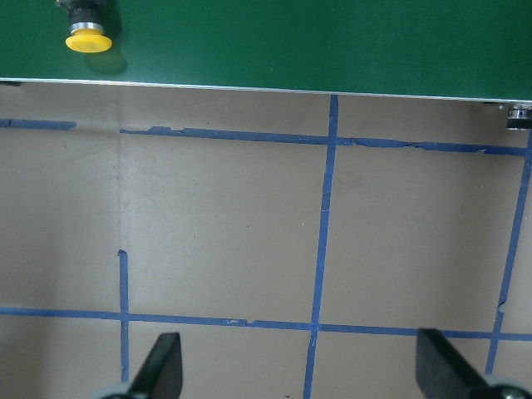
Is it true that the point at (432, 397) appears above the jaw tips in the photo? no
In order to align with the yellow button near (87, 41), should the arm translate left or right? left
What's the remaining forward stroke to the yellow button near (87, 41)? roughly 20.4 cm
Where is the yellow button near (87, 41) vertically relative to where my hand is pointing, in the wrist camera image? up 17.8 cm
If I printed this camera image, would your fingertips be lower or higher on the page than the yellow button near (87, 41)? lower
